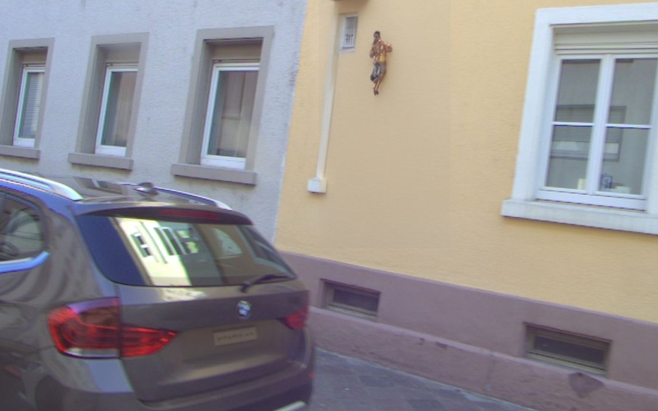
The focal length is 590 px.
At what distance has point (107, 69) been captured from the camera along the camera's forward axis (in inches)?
377

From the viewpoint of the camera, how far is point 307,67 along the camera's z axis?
280 inches

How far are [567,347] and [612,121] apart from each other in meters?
2.18

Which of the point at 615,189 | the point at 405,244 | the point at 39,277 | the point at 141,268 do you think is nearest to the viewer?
the point at 141,268

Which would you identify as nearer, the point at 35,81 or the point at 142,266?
the point at 142,266

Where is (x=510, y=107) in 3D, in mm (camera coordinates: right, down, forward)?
(1760, -909, 5588)

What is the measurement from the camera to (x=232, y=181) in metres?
7.51

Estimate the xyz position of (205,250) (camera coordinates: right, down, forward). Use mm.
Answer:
(-772, 274, 3817)

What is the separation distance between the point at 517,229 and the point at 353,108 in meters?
2.46

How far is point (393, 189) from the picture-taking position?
616cm

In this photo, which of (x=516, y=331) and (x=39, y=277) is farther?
(x=516, y=331)

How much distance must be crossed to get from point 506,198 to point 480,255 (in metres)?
0.59

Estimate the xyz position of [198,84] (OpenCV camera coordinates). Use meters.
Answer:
(-1.72, -1.55, 8.12)

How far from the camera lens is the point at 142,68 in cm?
878

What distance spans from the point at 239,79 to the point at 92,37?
260 cm

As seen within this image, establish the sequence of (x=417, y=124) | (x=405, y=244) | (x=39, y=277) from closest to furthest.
(x=39, y=277) → (x=405, y=244) → (x=417, y=124)

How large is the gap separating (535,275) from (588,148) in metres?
1.44

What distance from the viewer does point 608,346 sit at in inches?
195

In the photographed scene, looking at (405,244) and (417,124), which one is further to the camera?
(417,124)

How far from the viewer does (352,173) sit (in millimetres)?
6816

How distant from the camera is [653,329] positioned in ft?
15.2

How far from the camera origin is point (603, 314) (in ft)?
16.1

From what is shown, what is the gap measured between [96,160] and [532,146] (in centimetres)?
647
